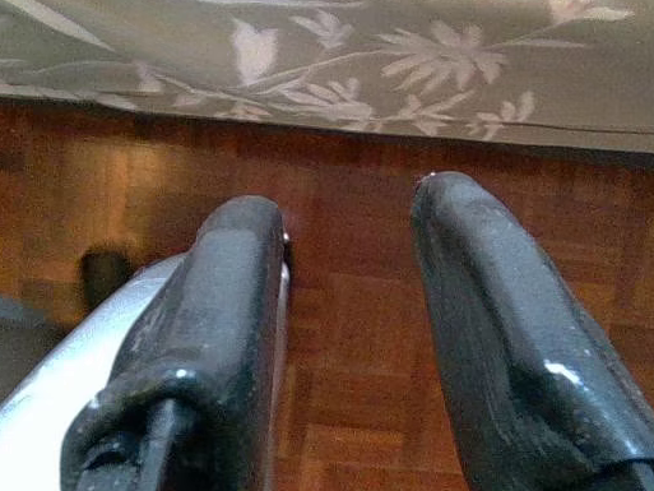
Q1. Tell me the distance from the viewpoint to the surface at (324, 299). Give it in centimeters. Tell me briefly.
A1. 69.4 cm or so.

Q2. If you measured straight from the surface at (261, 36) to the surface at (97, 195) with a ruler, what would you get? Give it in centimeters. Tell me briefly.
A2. About 43.6 cm, straight-line.

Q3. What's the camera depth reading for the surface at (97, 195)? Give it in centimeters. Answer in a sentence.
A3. It's roughly 65.6 cm from the lens.

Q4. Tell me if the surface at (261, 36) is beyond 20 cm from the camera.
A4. yes

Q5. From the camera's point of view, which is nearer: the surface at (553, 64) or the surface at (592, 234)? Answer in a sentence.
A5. That would be the surface at (553, 64).

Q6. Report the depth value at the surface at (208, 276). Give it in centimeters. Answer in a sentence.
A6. It's about 6.5 cm away.

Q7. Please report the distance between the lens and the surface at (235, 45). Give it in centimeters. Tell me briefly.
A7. Close to 31.8 cm.

